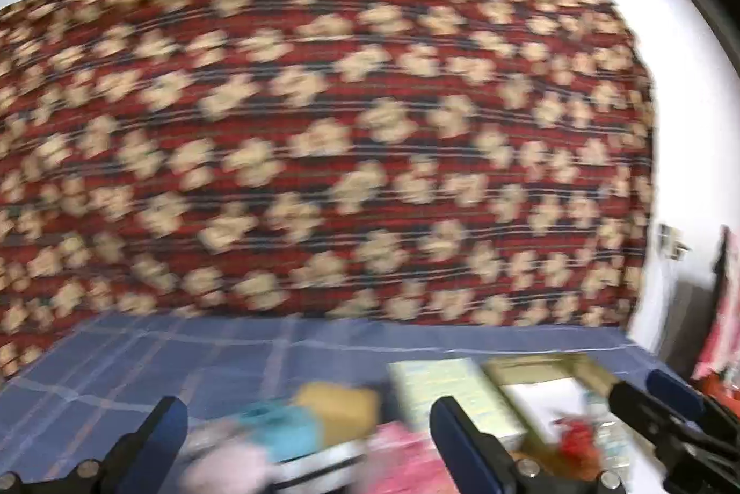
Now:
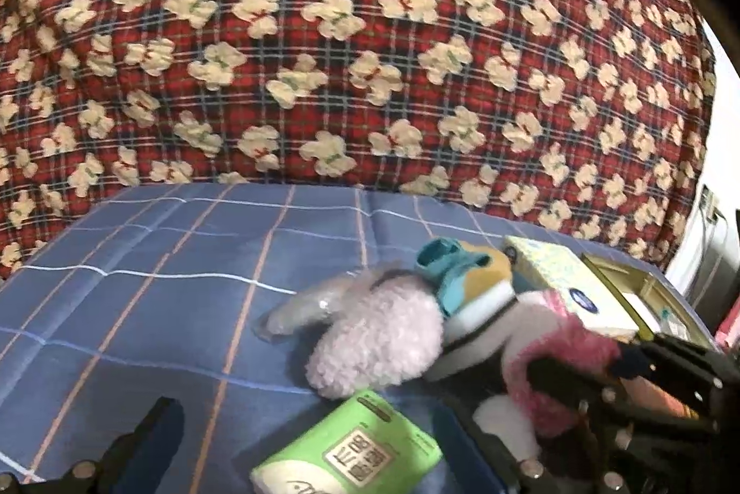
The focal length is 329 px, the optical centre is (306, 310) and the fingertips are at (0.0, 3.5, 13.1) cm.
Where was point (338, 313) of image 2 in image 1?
[210, 449]
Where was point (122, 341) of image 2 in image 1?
[83, 450]
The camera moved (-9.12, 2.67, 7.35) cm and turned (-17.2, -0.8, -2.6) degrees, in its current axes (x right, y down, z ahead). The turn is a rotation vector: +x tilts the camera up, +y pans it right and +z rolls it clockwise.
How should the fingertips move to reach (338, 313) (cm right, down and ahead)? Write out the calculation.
Same point in image 1: (210, 449)
Lens distortion: too large to triangulate
Depth ≈ 17.4 cm
Right of the camera = (x - centre x) × depth / focal length = (338 - 306) × 17.4 / 329 = 1.7 cm
Down from the camera = (y - centre y) × depth / focal length = (313 - 310) × 17.4 / 329 = 0.2 cm
Offset = (right, down, depth) - fingertips = (1.7, 0.2, 17.4) - (0.0, 3.5, 13.1) = (1.7, -3.3, 4.3) cm
Between the fingers? no
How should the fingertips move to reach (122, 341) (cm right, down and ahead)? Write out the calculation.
Same point in image 1: (83, 450)
Lens distortion: too large to triangulate
Depth ≈ 19.0 cm
Right of the camera ≈ -12.1 cm
Down from the camera ≈ 2.0 cm
Offset = (right, down, depth) - fingertips = (-12.1, 2.0, 19.0) - (0.0, 3.5, 13.1) = (-12.1, -1.5, 5.9) cm
Between the fingers? no
